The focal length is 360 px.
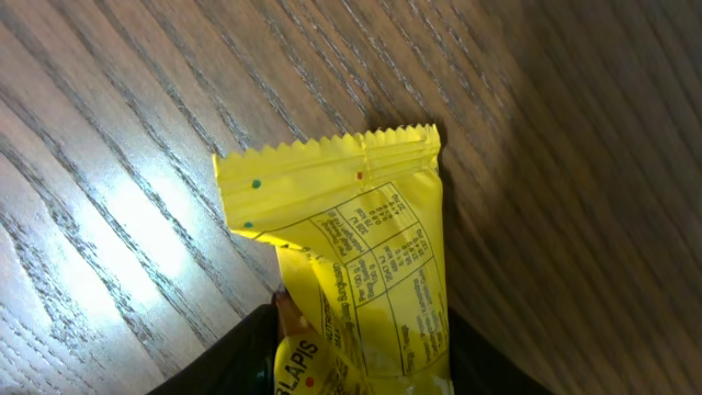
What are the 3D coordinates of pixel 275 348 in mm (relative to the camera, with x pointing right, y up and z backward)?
(-19, -37, -88)

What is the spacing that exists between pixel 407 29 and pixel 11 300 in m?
0.12

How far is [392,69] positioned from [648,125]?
0.231 ft

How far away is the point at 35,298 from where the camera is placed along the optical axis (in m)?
0.09

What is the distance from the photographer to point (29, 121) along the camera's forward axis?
0.284ft

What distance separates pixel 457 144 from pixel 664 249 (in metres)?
0.07

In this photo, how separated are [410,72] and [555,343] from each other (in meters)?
0.09

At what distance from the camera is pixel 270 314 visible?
8.8 cm

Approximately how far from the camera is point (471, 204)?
95mm

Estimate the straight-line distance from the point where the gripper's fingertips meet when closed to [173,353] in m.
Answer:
0.05

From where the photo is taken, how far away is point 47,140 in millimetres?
88

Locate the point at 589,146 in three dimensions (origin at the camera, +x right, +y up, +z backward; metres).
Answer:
(0.063, 0.014, -0.094)

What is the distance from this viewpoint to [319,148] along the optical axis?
76 mm

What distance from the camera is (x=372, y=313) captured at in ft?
0.24

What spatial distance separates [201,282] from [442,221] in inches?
2.57

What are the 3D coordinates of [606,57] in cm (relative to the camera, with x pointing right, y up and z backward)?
(6.5, 3.6, -9.1)

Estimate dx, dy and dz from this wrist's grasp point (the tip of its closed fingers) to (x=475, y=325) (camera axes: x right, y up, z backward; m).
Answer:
(0.035, -0.002, -0.005)

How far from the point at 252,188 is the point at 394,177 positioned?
31mm

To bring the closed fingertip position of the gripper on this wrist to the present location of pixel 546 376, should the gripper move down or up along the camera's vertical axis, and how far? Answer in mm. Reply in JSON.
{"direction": "down", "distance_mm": 19}

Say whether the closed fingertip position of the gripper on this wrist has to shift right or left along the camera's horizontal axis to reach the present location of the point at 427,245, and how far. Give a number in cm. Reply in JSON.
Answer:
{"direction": "right", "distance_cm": 1.7}

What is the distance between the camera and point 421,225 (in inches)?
3.16

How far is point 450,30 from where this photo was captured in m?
0.09
